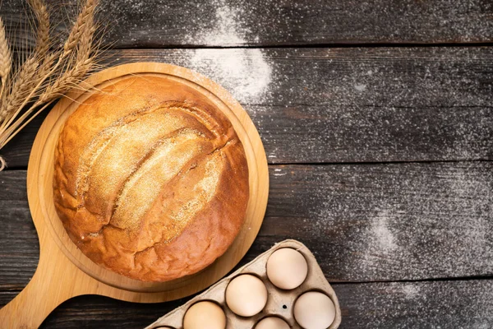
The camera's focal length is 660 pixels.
teleop here, will the round loaf of bread at column 150, row 179 fit between the pads at 0.5 meters open? (yes/no)
Yes.
How far would I have to move to get from the egg at column 246, row 295 to the round loaf of bread at column 150, row 179 in a straight line (meters)? Digits only.
0.162
Planning a pinch grasp on the egg at column 246, row 295: how wide is it (meters)? Digits only.
0.045
What's the range from the camera to the round loaf of bread at column 150, row 179 (meters)? Digits only.
0.689
